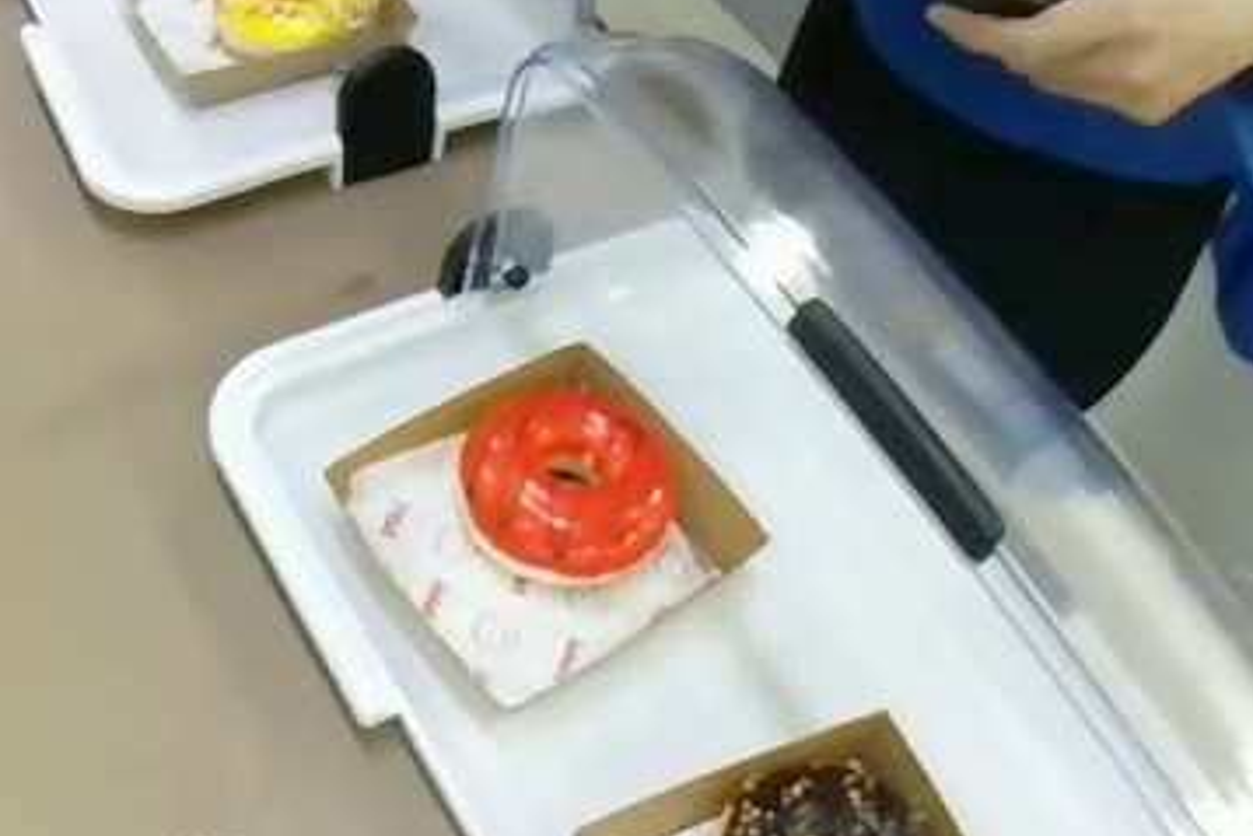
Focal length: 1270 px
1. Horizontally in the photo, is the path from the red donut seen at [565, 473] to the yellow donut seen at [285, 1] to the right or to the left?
Left.
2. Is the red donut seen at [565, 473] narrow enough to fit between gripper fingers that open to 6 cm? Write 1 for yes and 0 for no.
0
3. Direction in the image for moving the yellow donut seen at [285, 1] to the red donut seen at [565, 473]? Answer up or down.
Down.
